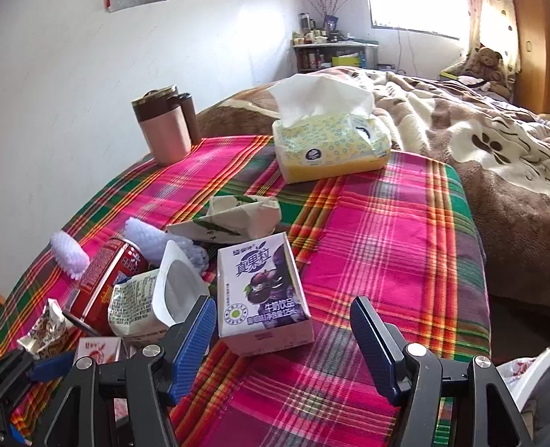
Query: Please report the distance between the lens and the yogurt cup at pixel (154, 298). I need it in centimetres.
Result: 11.6cm
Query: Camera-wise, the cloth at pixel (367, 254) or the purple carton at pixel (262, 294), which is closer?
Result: the purple carton
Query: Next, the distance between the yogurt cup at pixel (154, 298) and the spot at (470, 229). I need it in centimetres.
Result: 27.2cm
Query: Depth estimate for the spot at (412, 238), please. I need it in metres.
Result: 0.194m
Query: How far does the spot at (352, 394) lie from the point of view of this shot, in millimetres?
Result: 114mm
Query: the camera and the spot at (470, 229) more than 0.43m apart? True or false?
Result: false
